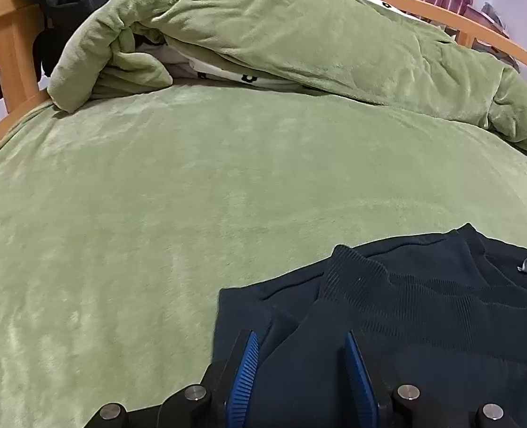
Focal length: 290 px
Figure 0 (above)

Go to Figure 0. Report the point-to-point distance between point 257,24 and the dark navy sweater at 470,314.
Just about 20.5 in.
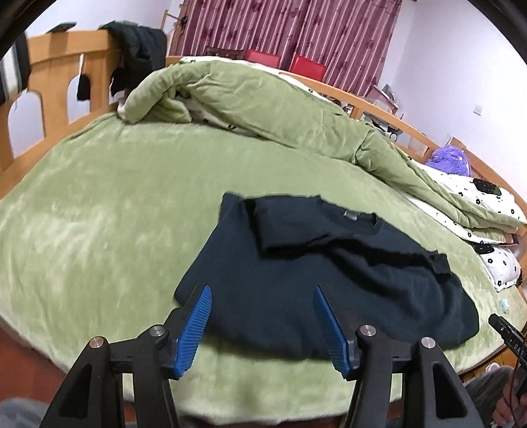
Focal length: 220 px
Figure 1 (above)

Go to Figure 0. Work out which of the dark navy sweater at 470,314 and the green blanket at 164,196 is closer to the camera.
The dark navy sweater is the nearer one.
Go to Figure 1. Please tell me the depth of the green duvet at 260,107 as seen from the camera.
It's roughly 27.9 in from the lens.
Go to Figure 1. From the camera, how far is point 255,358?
Depth: 7.9 in.
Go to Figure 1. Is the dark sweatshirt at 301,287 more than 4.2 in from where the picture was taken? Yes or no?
yes
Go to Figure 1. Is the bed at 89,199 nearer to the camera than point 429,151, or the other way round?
The bed at 89,199 is nearer the lens.
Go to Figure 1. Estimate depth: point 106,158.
I'd estimate 17.0 in.
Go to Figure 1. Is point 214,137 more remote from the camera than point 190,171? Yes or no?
yes
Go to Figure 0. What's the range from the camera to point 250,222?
9.1 in, roughly.
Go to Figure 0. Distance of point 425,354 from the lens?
Approximately 5.0 in.
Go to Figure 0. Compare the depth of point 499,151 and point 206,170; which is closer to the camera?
Should be point 206,170.
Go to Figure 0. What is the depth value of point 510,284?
Its depth is about 6.6 in.
